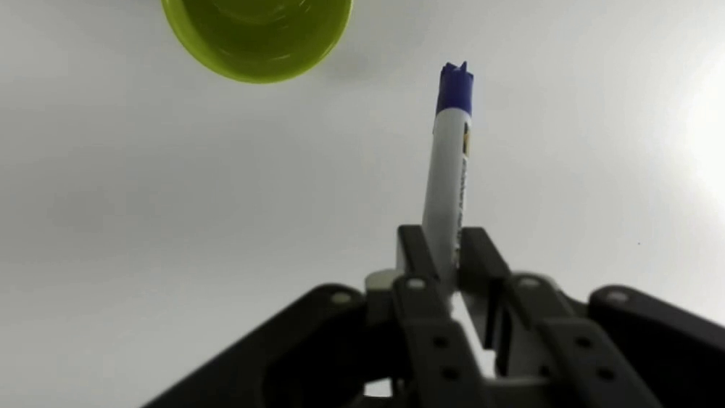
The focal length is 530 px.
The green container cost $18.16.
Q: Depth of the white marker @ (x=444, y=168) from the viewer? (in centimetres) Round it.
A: 18cm
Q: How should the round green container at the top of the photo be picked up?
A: Grip it gently by its rim and keep it level so it doesn't tip over.
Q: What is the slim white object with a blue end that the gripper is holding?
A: It is a marker pen.
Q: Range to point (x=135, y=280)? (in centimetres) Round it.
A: 42cm
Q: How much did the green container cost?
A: $18.16
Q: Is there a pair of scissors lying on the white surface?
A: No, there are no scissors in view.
